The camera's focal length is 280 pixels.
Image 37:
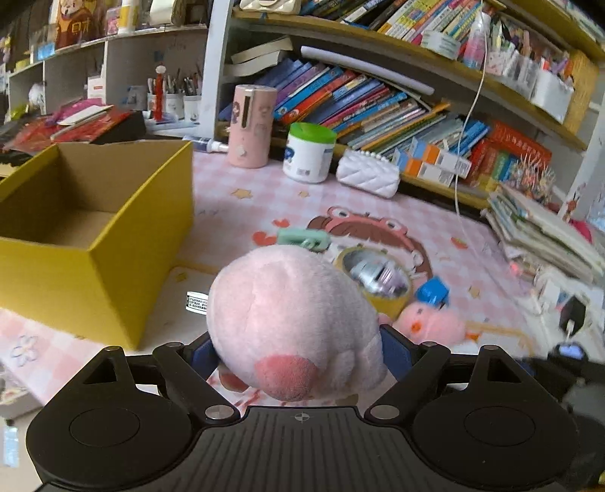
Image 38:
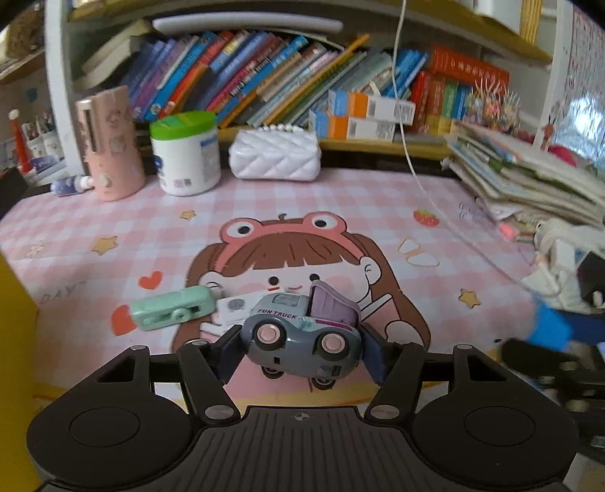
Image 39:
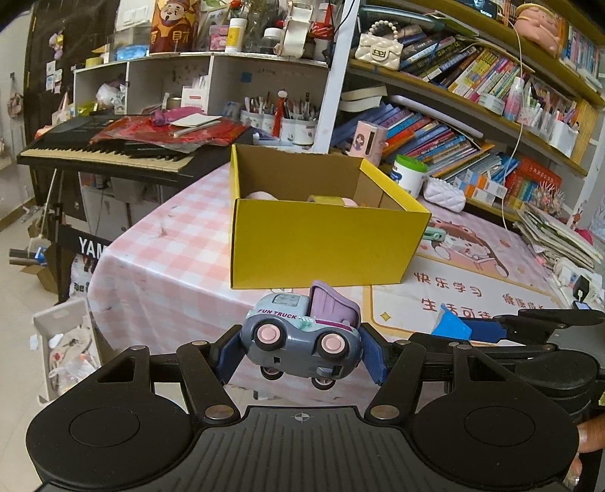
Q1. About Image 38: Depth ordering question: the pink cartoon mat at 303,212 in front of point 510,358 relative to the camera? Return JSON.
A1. {"answer": false}

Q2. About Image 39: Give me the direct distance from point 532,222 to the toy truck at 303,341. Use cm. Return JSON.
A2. {"answer_cm": 87.6}

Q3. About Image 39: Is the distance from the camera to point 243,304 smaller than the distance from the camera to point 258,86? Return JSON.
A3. {"answer": true}

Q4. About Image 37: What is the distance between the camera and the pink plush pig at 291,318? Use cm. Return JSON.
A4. {"answer_cm": 10.0}

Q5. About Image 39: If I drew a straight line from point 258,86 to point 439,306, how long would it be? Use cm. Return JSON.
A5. {"answer_cm": 101.4}

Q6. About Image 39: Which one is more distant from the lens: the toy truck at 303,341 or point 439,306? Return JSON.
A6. {"answer": "point 439,306"}

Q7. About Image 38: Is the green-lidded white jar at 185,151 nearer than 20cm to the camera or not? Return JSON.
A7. {"answer": false}

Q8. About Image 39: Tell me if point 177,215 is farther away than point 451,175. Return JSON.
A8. {"answer": false}

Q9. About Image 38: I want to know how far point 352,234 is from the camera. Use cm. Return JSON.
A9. {"answer_cm": 31.1}

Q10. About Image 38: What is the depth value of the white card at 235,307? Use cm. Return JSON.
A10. {"answer_cm": 20.8}

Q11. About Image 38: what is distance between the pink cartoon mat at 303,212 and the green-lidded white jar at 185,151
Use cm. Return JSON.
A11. {"answer_cm": 16.6}

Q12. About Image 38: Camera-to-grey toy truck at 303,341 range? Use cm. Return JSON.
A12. {"answer_cm": 12.4}

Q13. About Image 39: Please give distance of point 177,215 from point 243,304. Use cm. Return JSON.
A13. {"answer_cm": 22.5}

